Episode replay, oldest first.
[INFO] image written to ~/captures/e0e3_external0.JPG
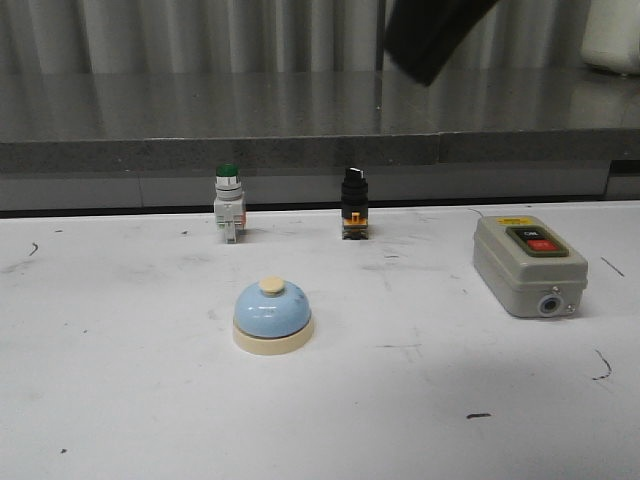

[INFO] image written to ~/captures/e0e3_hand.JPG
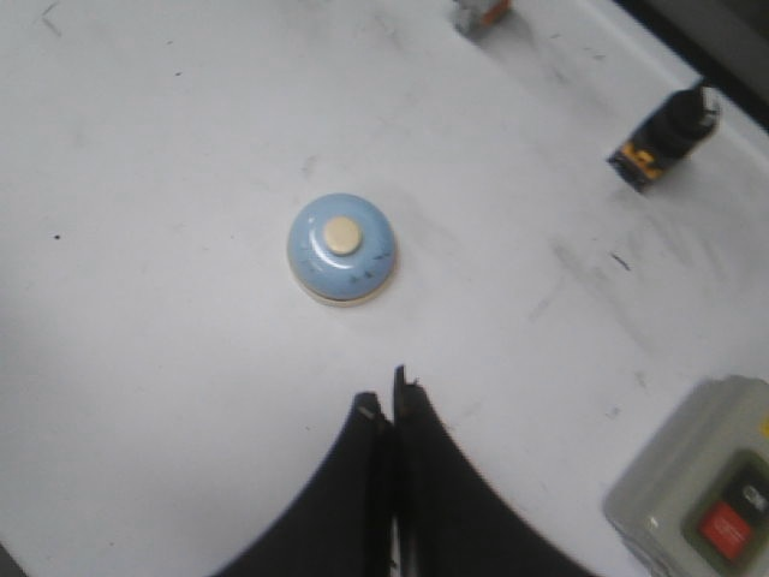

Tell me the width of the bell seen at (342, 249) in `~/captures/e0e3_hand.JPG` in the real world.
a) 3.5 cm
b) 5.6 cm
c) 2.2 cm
b)
